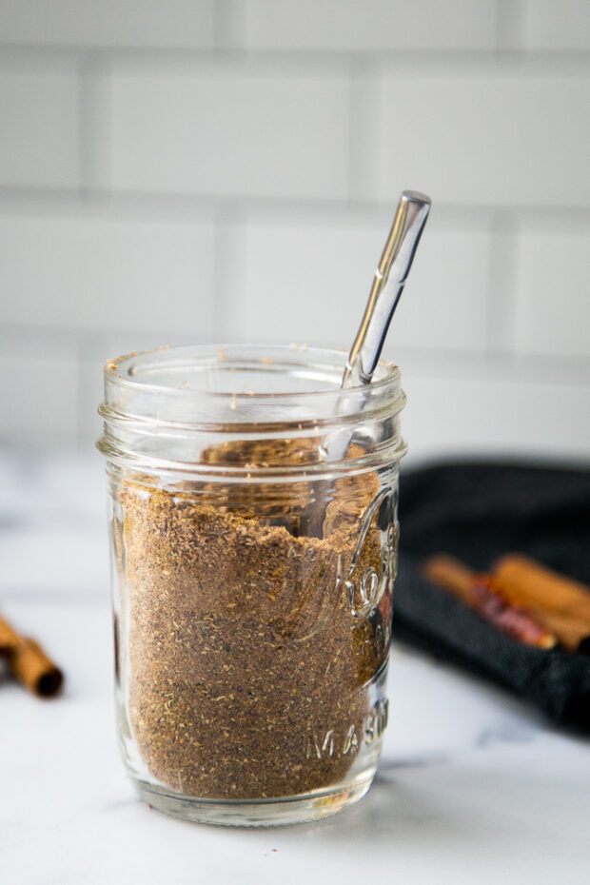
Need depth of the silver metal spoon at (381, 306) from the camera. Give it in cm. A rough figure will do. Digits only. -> 35
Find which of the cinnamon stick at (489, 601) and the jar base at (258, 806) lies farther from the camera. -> cinnamon stick
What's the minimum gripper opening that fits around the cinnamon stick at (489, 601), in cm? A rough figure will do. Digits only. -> 1
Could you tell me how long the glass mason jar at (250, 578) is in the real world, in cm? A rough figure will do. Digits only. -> 11
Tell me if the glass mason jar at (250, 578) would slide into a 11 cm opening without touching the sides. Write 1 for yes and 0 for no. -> 1
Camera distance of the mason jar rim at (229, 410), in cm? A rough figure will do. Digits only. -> 34
